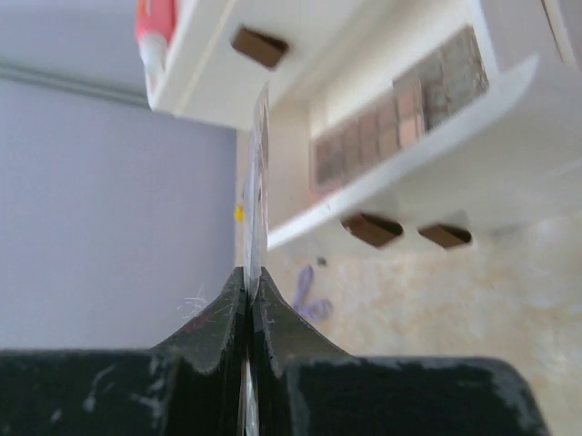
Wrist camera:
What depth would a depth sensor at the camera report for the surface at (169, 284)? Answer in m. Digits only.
0.792
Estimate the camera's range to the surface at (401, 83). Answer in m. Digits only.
0.282
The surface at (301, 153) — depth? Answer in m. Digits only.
0.403
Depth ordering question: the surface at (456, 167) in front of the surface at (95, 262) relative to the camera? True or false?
True
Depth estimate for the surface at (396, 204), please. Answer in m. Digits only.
0.244
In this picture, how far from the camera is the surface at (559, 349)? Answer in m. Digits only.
0.273
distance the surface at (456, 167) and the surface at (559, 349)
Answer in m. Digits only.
0.166
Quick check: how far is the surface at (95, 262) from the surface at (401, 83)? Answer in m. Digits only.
0.666
